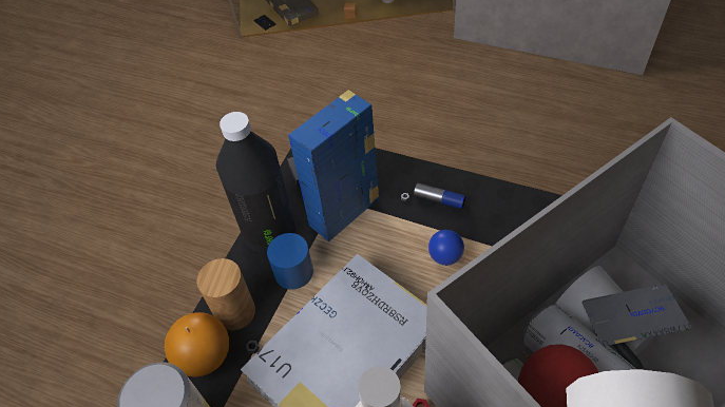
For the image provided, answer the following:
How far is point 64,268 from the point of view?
1.89 m

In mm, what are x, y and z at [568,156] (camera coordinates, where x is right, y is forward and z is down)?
(648, 2013, -148)

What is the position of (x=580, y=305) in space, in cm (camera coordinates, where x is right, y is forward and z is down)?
(22.3, 65.8, 10.4)

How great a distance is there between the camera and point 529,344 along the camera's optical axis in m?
0.65

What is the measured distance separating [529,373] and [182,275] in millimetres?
1446

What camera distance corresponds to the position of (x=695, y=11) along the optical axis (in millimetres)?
2386

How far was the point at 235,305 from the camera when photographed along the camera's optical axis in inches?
27.87

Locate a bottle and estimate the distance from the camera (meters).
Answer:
[253,183], 0.696 meters

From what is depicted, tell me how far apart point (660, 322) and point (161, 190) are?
170.3 cm

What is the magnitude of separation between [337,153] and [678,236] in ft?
1.23

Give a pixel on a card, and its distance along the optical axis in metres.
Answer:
[635, 314], 0.627 metres

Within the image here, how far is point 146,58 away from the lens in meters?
2.43

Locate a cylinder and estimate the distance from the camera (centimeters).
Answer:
(290,260), 73.7 centimeters

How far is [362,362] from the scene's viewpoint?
67.9 cm

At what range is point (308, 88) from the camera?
2.27 m

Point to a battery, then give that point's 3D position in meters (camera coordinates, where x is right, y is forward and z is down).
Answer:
[439, 195], at (0.099, 0.823, -0.010)

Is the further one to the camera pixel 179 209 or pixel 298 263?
pixel 179 209

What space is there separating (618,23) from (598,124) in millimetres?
338

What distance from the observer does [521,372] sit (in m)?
0.58
